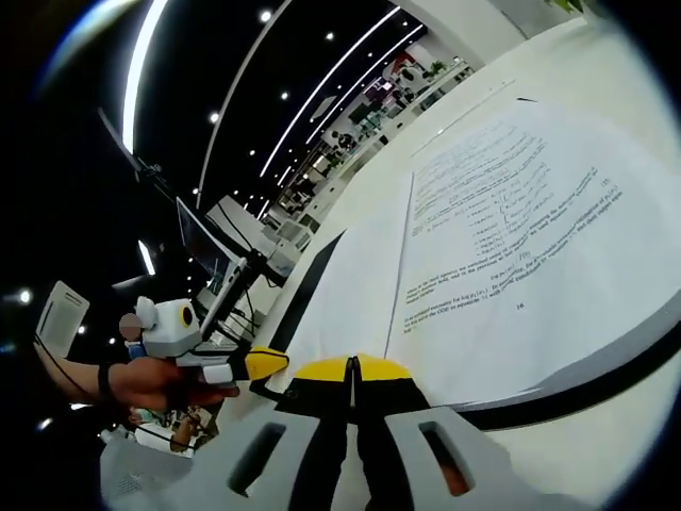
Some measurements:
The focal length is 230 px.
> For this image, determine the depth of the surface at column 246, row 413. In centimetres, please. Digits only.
24.3
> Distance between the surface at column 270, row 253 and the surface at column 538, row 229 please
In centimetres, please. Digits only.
436.1
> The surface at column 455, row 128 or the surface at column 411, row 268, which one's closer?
surface at column 411, row 268
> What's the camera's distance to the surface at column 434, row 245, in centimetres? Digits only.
14.8
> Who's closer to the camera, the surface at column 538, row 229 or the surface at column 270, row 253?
surface at column 538, row 229
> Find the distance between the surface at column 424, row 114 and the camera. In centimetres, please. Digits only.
74.5
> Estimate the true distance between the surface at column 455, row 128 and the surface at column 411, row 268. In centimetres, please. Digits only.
31.3
